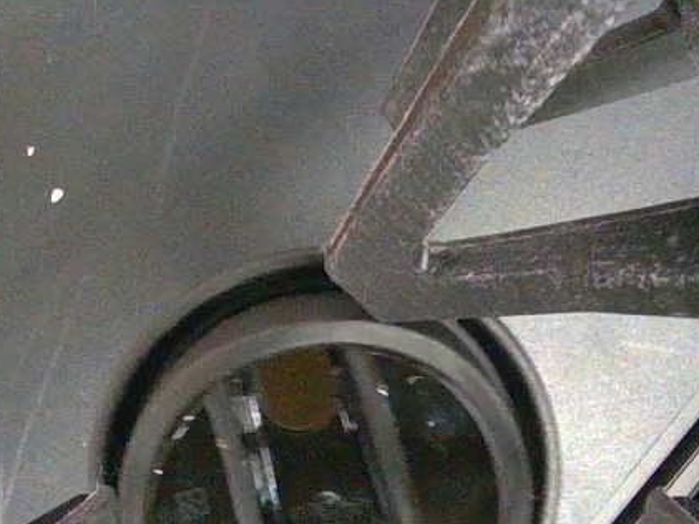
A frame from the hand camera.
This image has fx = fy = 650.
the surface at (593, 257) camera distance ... 8.4 cm
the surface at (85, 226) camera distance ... 23.1 cm
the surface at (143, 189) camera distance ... 23.2 cm
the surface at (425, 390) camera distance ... 12.0 cm
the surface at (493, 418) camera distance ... 11.8 cm
